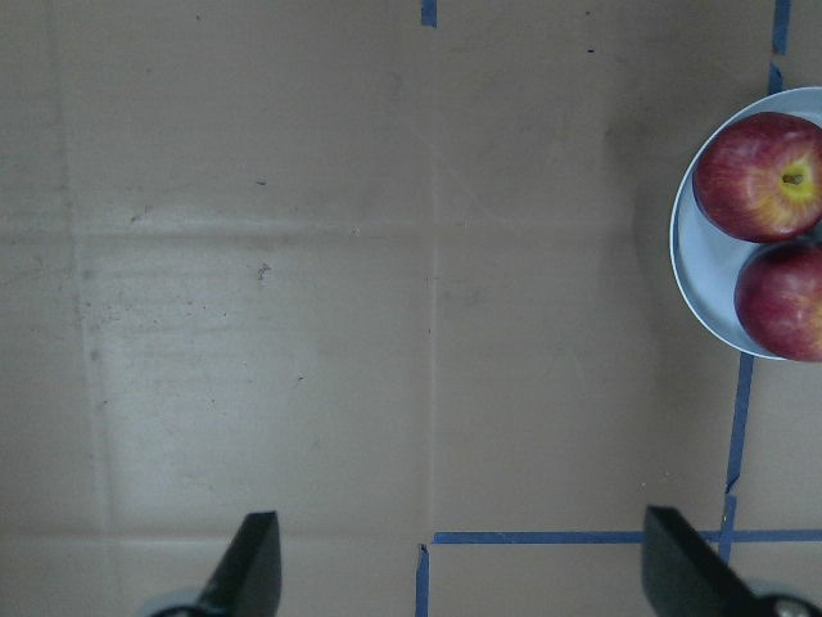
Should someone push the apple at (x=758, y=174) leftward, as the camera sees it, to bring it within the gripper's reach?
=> yes
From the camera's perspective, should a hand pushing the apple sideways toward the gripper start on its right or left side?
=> right
